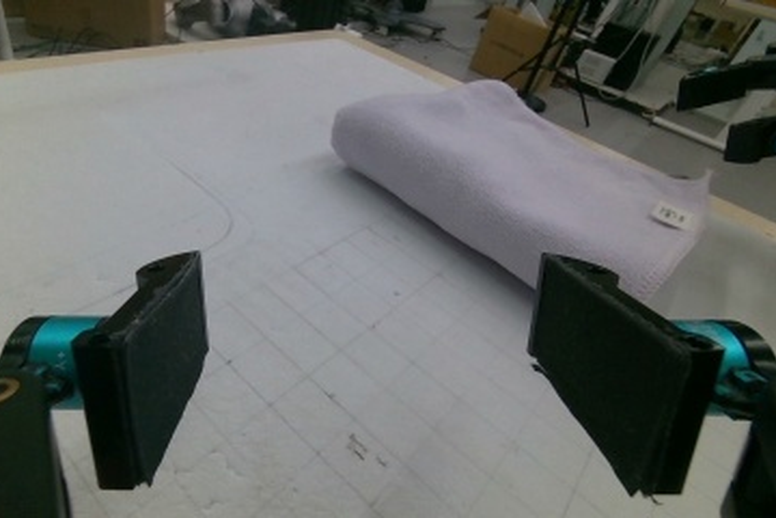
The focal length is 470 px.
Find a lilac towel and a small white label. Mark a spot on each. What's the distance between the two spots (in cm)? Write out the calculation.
Lilac towel: pixel (527, 193), depth ≈ 24.9 cm
Small white label: pixel (667, 214), depth ≈ 25.4 cm
Offset in the image plane ≈ 8.0 cm
Depth offset = 25.4 - 24.9 = 0.5 cm
Straight-line distance = √(offset in the image plane² + depth offset²) = √(8.0² + 0.5²) = 8.0 cm
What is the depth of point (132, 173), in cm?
26.2
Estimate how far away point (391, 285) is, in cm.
23.1
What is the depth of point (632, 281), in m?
0.21
